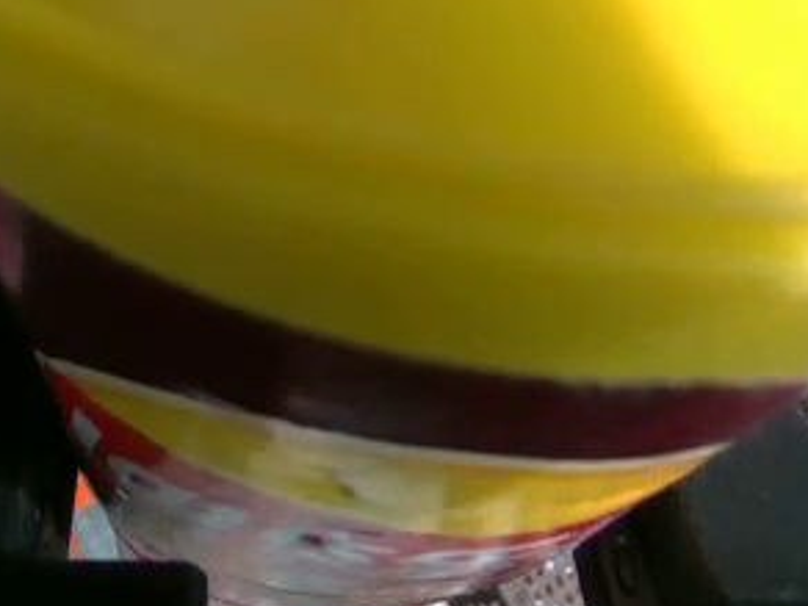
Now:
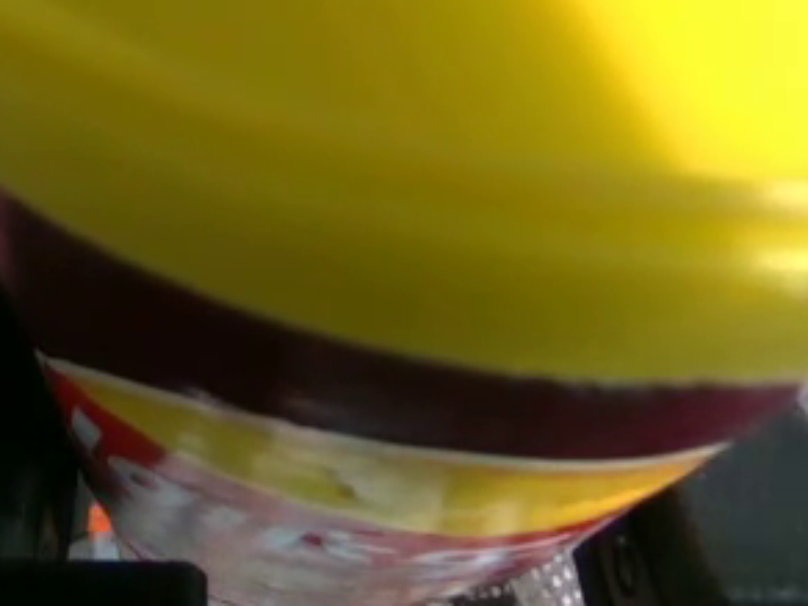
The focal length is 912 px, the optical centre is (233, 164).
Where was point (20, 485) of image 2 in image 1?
on the gripper
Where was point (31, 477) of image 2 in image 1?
on the gripper
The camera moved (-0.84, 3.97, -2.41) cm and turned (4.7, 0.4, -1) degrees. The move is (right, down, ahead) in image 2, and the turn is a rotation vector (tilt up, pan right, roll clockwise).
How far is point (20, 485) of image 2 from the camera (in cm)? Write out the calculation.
In image 1: it moves with the camera, so can't triangulate
Depth: about 7.7 cm
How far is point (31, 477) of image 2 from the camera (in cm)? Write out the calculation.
In image 1: it moves with the camera, so can't triangulate
Depth: about 7.8 cm
